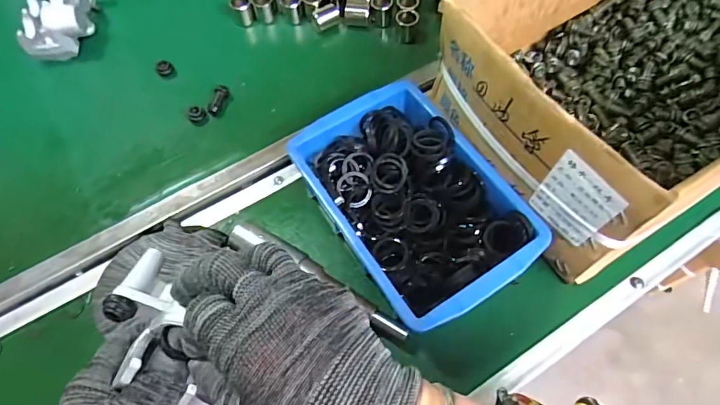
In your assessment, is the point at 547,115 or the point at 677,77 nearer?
the point at 547,115

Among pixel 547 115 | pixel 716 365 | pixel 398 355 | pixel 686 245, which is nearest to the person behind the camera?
pixel 547 115

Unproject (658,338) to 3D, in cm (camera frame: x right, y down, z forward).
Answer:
(71.7, 32.5, 108.6)

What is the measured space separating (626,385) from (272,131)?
1.006 m

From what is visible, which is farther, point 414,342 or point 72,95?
point 72,95

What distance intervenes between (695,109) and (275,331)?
0.445 meters

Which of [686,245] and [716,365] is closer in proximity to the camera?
[686,245]

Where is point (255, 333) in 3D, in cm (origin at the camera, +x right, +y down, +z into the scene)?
(-4.5, 5.7, 19.5)

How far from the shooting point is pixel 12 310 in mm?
392

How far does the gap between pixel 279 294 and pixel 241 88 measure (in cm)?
34.1

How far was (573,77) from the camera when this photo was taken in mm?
468

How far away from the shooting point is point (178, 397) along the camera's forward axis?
24.5cm

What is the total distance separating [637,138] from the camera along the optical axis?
42.2 cm

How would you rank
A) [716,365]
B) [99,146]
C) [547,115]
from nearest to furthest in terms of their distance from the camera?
[547,115]
[99,146]
[716,365]

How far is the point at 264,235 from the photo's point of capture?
15.58 inches

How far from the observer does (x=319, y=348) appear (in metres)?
0.204

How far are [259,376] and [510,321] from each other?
26.2 cm

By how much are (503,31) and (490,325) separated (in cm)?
26.6

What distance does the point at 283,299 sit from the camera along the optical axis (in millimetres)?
210

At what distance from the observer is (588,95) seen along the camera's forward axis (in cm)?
45.3

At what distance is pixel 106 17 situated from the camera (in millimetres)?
554

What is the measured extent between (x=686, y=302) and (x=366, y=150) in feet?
3.489

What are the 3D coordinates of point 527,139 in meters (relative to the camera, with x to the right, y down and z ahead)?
(0.121, -0.045, 0.327)
